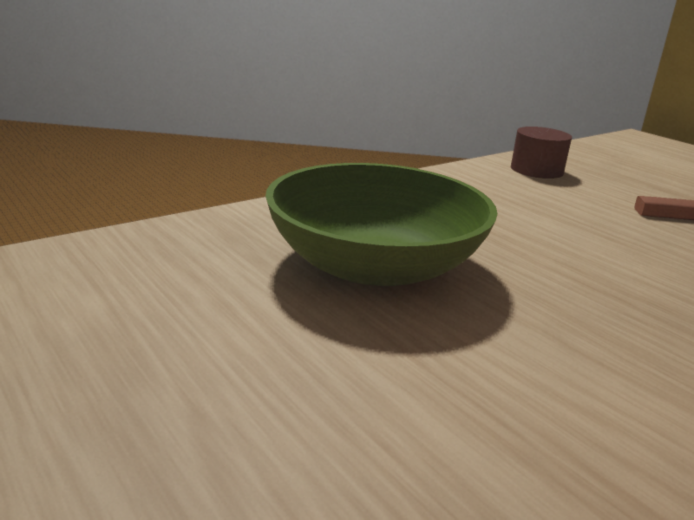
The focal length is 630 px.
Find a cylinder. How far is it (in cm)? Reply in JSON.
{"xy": [540, 152], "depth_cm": 39.2}
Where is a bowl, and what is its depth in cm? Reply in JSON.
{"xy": [380, 217], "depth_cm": 29.9}
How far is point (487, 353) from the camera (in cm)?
21.6
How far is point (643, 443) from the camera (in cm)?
18.0
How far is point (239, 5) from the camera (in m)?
2.952
